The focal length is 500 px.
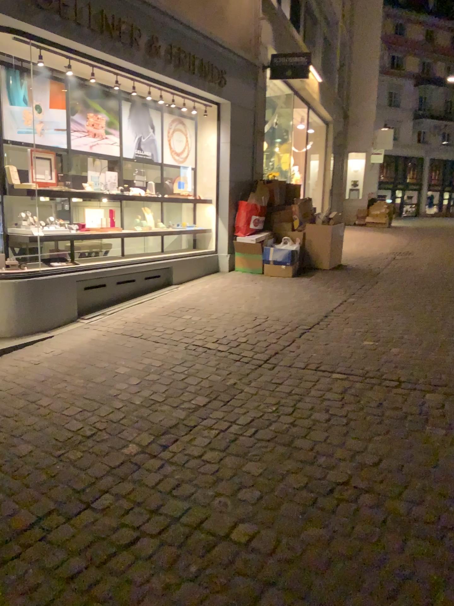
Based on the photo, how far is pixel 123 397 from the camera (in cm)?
317

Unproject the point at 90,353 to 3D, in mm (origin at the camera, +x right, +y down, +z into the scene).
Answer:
(-1063, 440, 3902)

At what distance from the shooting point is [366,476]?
2205mm

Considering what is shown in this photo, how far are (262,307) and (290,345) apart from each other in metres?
1.05

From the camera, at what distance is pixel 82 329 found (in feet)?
14.6

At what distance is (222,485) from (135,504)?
0.39m

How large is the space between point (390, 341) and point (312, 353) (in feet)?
2.15

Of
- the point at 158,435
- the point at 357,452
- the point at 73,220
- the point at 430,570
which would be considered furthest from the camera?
the point at 73,220

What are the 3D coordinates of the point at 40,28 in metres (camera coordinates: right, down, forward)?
(-1.45, -2.09, 3.90)

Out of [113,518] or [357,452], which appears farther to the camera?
[357,452]

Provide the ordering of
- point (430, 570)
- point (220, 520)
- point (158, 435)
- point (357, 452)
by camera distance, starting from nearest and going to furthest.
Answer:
point (430, 570)
point (220, 520)
point (357, 452)
point (158, 435)

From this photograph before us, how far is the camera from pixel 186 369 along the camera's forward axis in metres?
3.59

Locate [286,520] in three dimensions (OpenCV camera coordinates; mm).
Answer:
(236, 882, 1965)

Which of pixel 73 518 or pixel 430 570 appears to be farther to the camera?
pixel 73 518

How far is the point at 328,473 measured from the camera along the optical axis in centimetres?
225

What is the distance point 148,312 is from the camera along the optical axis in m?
4.89

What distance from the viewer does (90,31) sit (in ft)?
14.2

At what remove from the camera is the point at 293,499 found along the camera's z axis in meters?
2.09

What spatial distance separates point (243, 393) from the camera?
3.19m

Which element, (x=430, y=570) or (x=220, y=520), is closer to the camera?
(x=430, y=570)

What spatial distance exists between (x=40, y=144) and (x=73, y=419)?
2.84 m

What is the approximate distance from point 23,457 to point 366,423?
5.86 ft

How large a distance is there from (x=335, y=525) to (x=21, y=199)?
390 cm
